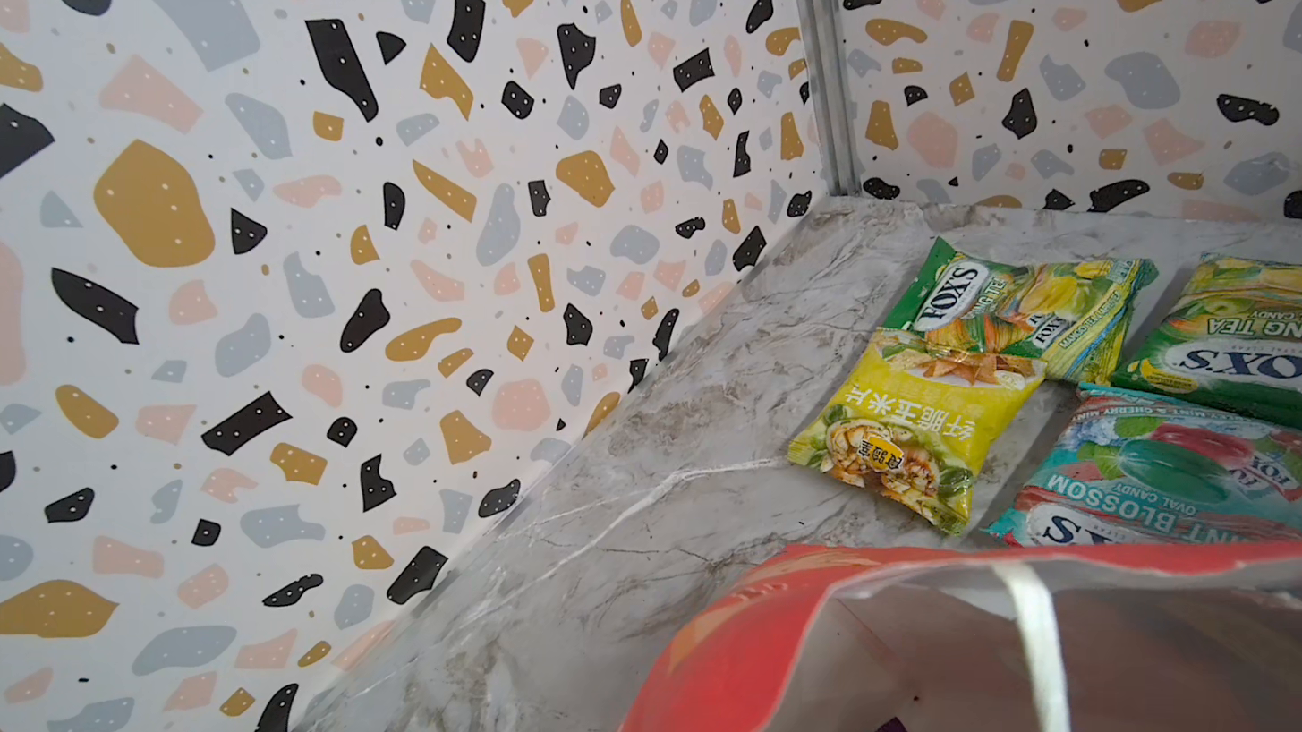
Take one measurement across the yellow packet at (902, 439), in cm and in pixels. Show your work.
Physical span ≈ 11.7 cm
Edges: (879, 491), (946, 348)
Span in the image = √((946 - 879)² + (491 - 348)²) = 158 px
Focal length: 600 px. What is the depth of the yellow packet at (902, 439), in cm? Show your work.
Distance from the camera = focal length × physical span / span in the image = 600 × 11.7 / 158 = 44.4 cm
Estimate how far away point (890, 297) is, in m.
0.569
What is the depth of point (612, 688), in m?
0.414
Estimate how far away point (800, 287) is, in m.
0.633
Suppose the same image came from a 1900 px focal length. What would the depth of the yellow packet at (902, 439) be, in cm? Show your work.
Distance from the camera = focal length × physical span / span in the image = 1900 × 11.7 / 158 = 140.7 cm
